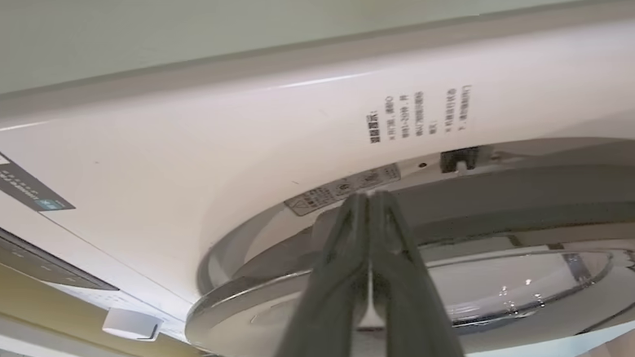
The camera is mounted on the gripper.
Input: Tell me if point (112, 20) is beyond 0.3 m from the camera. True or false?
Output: False
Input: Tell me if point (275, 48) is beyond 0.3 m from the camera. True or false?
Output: False
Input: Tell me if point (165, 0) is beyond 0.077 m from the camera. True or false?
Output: True
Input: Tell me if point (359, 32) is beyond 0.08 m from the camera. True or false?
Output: True
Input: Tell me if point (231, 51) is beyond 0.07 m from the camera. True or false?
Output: True
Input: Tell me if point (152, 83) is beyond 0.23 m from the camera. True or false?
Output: False
